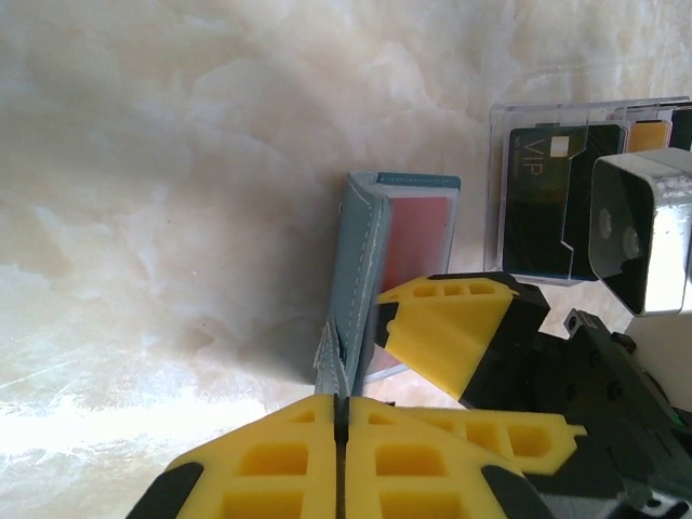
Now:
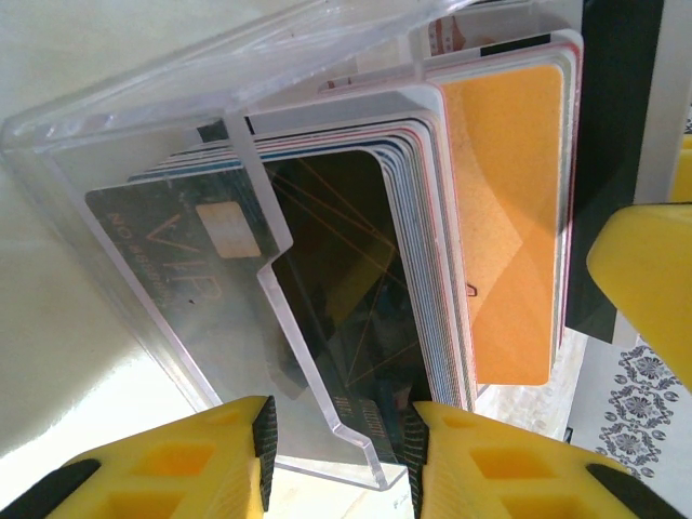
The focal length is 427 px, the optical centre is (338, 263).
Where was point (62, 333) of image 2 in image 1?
[483, 181]
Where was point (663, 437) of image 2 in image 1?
out of view
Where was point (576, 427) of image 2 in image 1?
hidden
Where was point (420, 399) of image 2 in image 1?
on the gripper
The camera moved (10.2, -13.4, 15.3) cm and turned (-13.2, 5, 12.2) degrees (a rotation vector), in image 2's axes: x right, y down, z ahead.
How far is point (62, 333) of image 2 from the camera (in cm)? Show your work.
Match in image 1: (483, 181)
Lens distortion: small
Without the rotation = (483, 181) rotated by (13.2, -5, -12.2) degrees = (420, 49)
Parallax in x = 420 - 62 = 358 px
Pixels from centre = 420 - 338 = 82 px
Depth = (focal length * move right - pixels from centre * move ahead) / parallax = (427 * 10.2 - 82 * 15.3) / 358 = (4355.4 - 1254.6) / 358 = 3100.8 / 358 = 8.7 cm
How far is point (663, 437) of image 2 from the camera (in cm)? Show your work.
Match in image 1: out of view, so can't triangulate
Depth ≈ 54.8 cm
